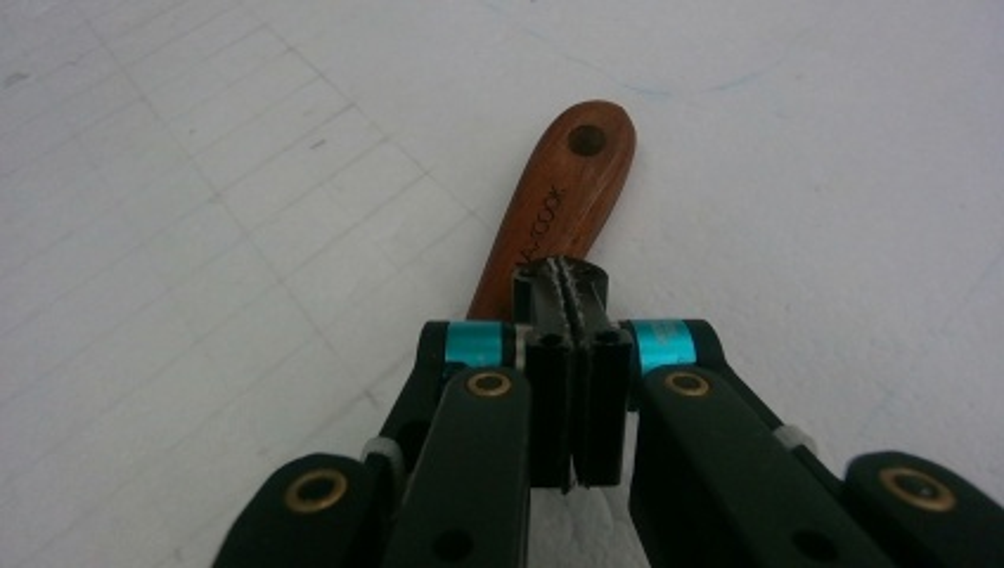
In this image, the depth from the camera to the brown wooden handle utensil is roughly 0.115 m.
